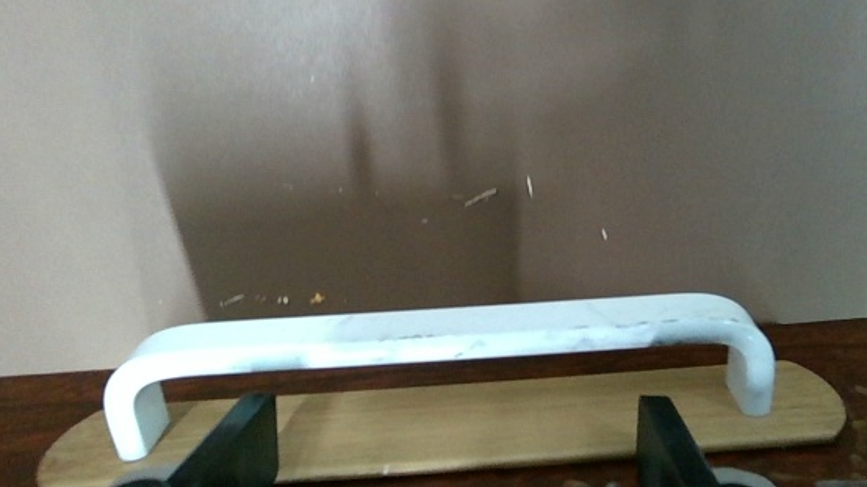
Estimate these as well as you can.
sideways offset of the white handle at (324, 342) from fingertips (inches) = 1.4 to the left
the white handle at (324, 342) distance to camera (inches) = 6.4
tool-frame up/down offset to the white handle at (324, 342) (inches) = 0.8 up
